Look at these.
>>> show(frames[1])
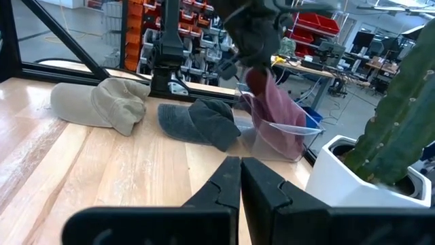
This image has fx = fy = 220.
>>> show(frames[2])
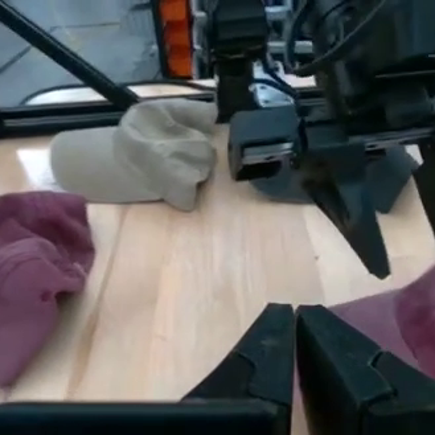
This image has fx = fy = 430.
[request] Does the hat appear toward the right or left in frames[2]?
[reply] left
